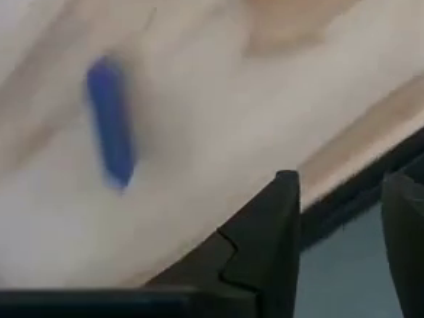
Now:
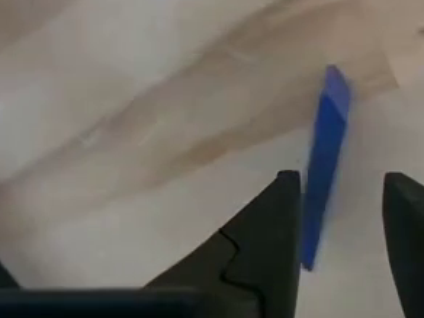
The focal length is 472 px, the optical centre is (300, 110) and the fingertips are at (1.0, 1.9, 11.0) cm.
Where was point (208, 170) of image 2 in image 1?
[49, 148]
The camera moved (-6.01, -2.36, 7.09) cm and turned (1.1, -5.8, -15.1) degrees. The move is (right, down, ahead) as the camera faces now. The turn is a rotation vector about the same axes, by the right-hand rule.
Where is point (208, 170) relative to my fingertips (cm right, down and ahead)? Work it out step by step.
In image 1: (49, 148)
Lens distortion: small
With the camera's turn undone = (49, 148) rotated by (-1.1, 5.8, 15.1) degrees = (105, 97)
Shift in x = 105 - 208 = -103 px
Pixels from centre = 105 - 300 = -195 px
Depth = (focal length × move right - pixels from centre × move ahead) / shift = (472 × (-6.01) - (-195) × 7.09) / (-103) = (-2836.72 - (-1382.55)) / (-103) = -1454.17 / (-103) = 14.1 cm
Right of the camera = (x - centre x) × depth / focal length = (208 - 300) × 14.1 / 472 = -2.7 cm
Down from the camera = (y - centre y) × depth / focal length = (170 - 110) × 14.1 / 472 = 1.8 cm
From the fingertips = (right, down, depth) - fingertips = (-2.7, 1.8, 14.1) - (1.0, 1.9, 11.0) = (-3.7, -0.1, 3.1) cm
Would the fingertips close on that exact spot? no
